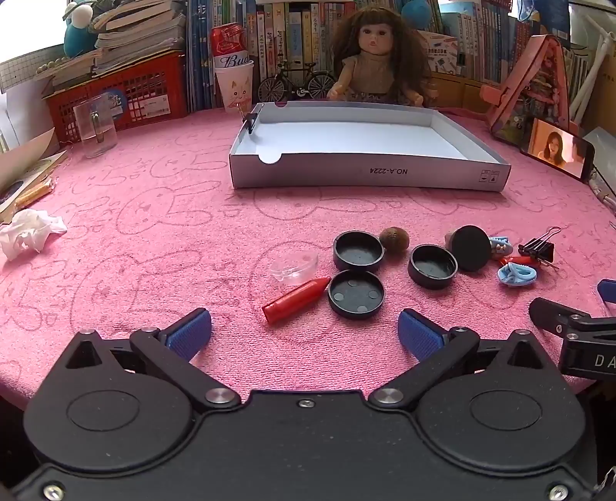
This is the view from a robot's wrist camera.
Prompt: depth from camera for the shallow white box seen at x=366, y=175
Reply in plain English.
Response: It's 26.1 cm away.

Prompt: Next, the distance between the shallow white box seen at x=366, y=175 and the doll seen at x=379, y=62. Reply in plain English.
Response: About 34.3 cm, straight-line.

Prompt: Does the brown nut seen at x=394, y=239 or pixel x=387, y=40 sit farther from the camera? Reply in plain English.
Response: That would be pixel x=387, y=40.

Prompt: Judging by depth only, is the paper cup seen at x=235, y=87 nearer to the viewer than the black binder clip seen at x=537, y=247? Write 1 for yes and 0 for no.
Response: 0

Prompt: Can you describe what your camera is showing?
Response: Your gripper is over a cloth-covered table with small round caps and other little items, a shallow open box behind them, and a doll in front of a row of books.

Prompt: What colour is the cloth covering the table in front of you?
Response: The cloth on the table is pink.

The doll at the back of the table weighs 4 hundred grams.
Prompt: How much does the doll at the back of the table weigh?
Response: 4 hundred grams

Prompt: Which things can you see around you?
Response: Doll, books, shallow box, basket, phone, bottle caps, crumpled tissue

